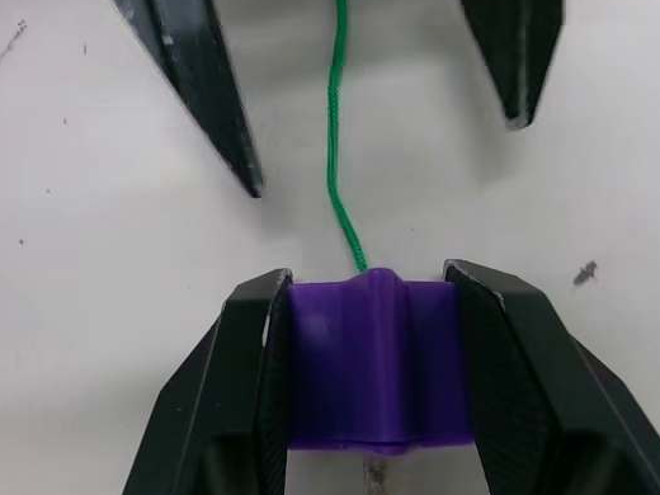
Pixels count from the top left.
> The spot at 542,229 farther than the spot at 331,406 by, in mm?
about 26 mm
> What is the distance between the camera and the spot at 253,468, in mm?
about 61 mm
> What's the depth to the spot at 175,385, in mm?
about 66 mm
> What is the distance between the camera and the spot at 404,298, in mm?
about 86 mm
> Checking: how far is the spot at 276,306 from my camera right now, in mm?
about 77 mm
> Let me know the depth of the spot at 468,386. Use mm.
about 84 mm
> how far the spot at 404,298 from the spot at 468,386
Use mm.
about 18 mm
